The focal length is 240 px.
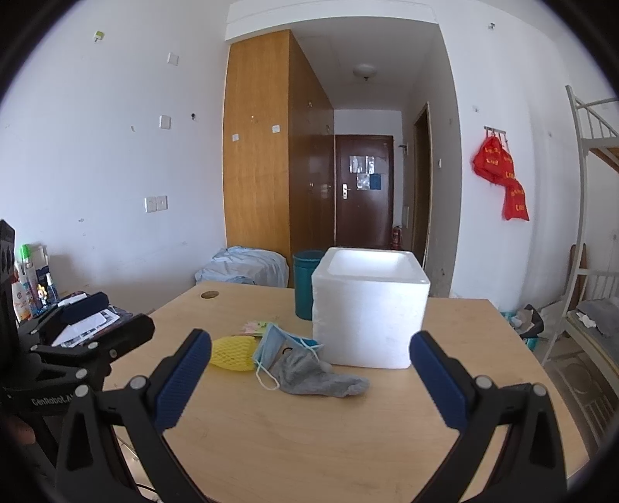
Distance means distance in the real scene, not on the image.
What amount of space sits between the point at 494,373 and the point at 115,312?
3.018 feet

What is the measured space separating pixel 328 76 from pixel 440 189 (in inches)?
77.31

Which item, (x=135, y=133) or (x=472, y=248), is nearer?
(x=135, y=133)

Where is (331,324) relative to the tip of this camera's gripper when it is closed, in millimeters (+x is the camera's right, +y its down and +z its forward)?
(32, 57, 223)

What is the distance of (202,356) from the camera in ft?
0.313

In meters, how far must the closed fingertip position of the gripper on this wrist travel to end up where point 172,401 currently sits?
0.083

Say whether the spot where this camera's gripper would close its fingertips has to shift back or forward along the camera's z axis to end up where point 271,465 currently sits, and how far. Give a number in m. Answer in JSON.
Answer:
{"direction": "forward", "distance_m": 0.066}

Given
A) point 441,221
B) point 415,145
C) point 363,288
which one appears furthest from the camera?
point 415,145

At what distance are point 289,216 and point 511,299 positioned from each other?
195.9 centimetres

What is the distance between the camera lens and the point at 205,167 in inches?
60.51

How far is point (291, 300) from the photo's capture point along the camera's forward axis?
2.056 feet

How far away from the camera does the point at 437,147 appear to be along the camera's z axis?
1744 mm

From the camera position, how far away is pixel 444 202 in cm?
170.5

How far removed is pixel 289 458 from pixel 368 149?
4.166 metres

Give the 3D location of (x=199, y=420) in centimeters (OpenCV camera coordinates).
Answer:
(-15.3, 21.7, 24.8)

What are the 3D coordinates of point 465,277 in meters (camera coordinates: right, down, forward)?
(1.142, 0.105, 1.474)

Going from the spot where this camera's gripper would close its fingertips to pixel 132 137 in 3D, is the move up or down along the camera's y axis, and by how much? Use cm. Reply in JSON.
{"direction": "up", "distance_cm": 71.0}

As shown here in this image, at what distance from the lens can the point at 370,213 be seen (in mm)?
3933

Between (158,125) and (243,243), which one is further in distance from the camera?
(243,243)

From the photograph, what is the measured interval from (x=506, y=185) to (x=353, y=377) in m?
1.686

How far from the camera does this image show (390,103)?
2995mm

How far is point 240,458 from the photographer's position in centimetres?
20.1

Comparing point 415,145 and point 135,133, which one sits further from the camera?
point 415,145

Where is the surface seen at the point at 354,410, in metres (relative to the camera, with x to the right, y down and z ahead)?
(0.062, 0.204, 0.279)

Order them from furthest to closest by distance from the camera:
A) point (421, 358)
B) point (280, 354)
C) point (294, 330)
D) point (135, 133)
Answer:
point (135, 133), point (294, 330), point (280, 354), point (421, 358)

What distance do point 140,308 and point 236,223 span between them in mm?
1054

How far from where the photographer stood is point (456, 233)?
4.771 ft
